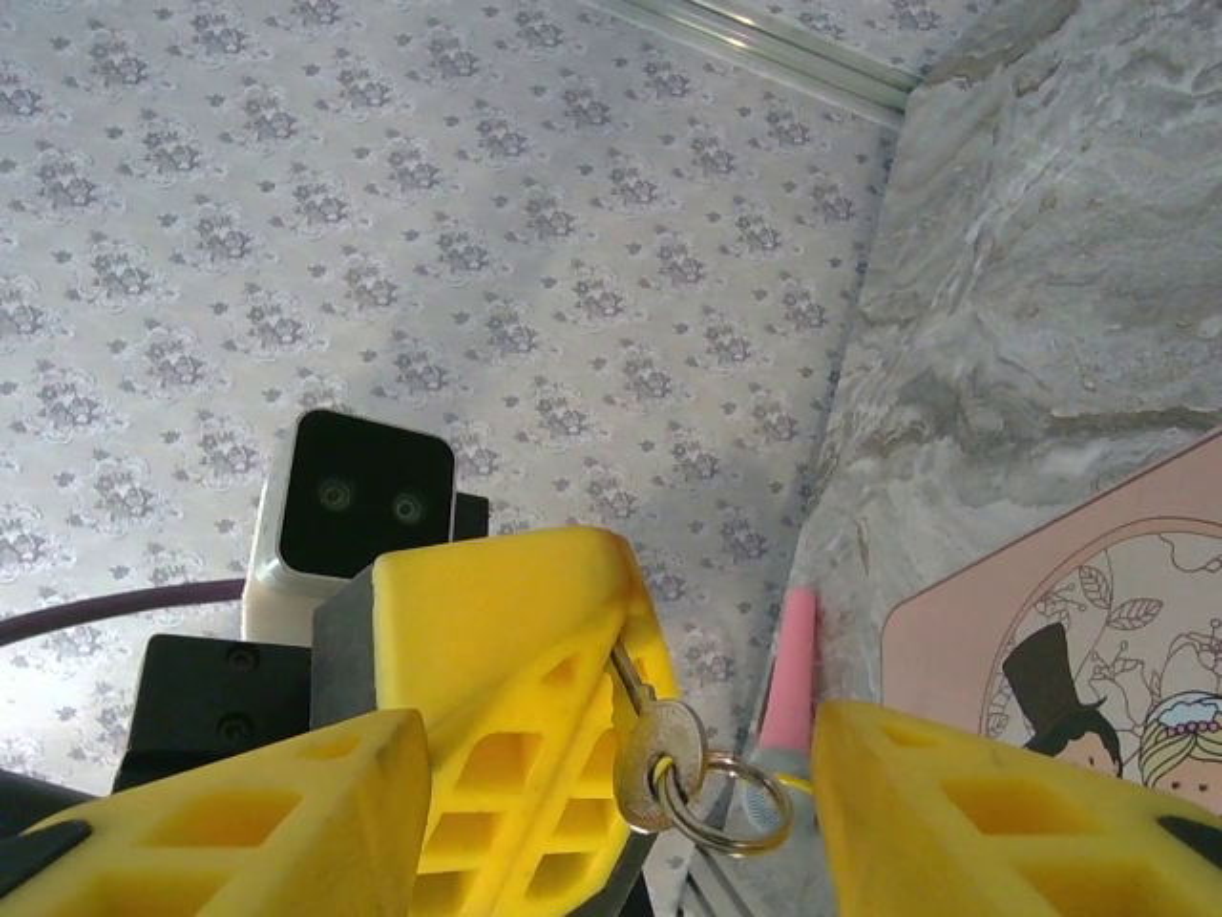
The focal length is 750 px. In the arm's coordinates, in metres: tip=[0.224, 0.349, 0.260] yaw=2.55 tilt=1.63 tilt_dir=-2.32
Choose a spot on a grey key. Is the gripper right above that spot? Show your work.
Grey key: pixel (652, 738)
Where the gripper would land: (621, 741)
Gap right in the image: about -0.006 m (as if seen from straight overhead; perspective puts the point's pixel right of the landing spot)
Gap up in the image: about 0.011 m
Image right, in the arm's axes = (cos(yaw), sin(yaw)) = (cos(2.55), sin(2.55)) = (-0.830, 0.558)
Image up, in the arm's axes = (-sin(yaw), cos(yaw)) = (-0.558, -0.830)
Move = gap right * image right + gap up * image up = -0.006 * (-0.830, 0.558) + 0.011 * (-0.558, -0.830) = (-0.001, -0.012) m
New position = tip + move = (0.224, 0.349) + (-0.001, -0.012) = (0.223, 0.337) m
Distance to move = sqrt((-0.001)^2 + (-0.012)^2) = 0.012 m
Lined up (within 0.02 m)? 0.012 < 0.02, so yes
